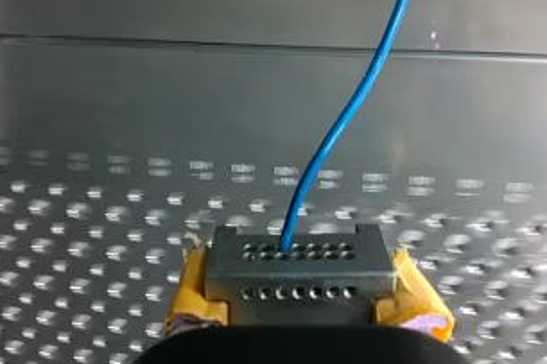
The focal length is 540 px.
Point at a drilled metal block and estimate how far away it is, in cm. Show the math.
Pixel: (314, 284)
Edge pixels: (207, 275), (393, 275)
Span in the image = 393 − 207 = 186 px
Physical span ≈ 4.1 cm
Depth = focal length × physical span ÷ span in the image = 540 × 4.1 ÷ 186 = 11.9 cm
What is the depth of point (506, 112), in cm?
22.2
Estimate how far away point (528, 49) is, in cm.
21.5
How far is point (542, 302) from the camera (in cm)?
24.1
